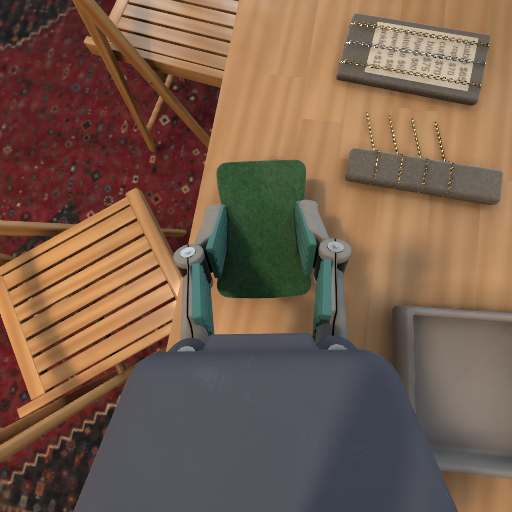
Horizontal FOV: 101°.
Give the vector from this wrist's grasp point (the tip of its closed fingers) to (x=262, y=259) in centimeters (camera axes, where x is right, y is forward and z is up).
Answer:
(0.1, 0.3, -2.0)

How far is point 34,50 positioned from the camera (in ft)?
3.780

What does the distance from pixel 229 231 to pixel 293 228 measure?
0.042 metres

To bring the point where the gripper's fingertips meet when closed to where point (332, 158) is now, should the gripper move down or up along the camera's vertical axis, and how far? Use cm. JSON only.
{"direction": "up", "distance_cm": 7.1}

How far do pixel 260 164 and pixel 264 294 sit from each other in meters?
0.091

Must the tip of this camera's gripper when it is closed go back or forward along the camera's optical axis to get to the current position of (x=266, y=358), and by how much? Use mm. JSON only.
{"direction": "back", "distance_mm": 81}

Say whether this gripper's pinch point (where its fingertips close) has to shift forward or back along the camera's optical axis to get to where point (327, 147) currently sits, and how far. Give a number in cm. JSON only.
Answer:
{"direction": "forward", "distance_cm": 5.5}

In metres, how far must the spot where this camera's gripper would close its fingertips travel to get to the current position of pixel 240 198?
0.028

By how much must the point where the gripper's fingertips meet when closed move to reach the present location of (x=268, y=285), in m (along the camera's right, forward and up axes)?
(0.005, 0.001, -0.036)

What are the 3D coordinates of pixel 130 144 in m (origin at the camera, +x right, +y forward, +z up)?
(-0.629, 1.046, 0.559)

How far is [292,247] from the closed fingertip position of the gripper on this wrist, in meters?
0.023

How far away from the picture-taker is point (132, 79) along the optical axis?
109.2cm

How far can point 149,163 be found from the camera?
1.027 metres

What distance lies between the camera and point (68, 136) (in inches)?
42.25

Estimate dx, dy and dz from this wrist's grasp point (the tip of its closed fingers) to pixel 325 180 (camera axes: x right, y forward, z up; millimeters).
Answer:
(59, 52, 51)

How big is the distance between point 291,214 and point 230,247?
0.046 metres

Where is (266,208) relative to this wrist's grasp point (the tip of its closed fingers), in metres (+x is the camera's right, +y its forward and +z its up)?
(0.004, 0.008, 0.015)

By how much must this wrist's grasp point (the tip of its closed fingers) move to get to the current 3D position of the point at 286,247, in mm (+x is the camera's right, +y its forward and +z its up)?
(17, 2, -12)

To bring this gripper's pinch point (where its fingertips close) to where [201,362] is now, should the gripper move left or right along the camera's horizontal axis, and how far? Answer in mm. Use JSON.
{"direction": "left", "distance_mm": 17}

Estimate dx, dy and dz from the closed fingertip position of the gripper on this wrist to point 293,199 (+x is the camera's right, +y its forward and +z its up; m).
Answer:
(0.022, 0.006, 0.021)
